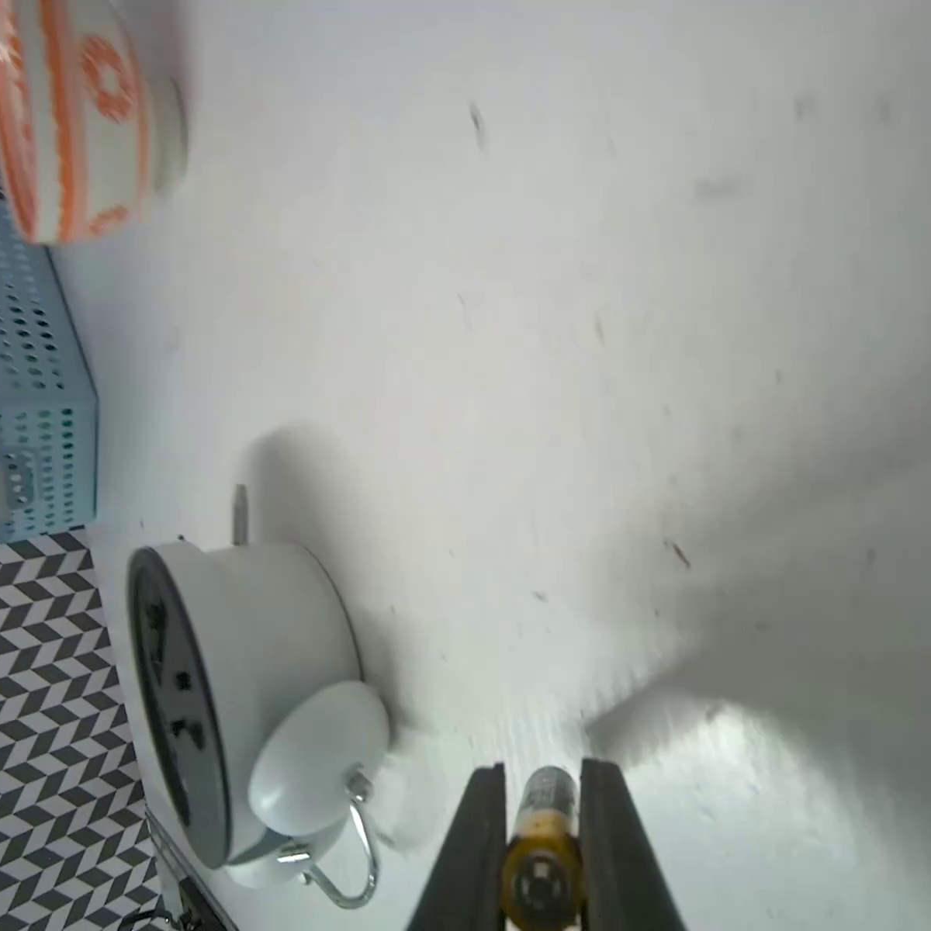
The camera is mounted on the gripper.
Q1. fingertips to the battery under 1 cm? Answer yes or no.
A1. no

